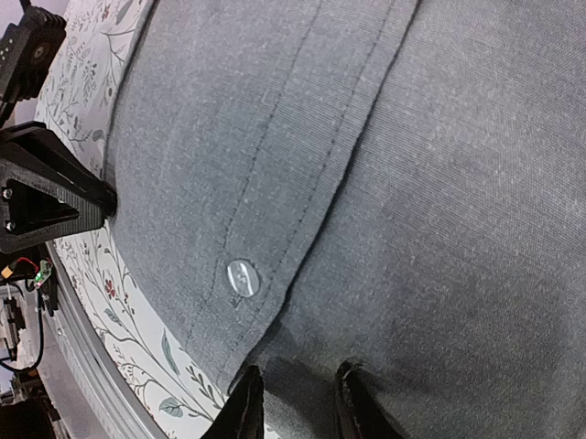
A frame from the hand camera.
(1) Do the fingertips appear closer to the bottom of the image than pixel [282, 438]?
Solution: No.
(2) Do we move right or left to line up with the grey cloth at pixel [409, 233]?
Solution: Right.
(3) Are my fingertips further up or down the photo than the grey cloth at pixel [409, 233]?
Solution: Down.
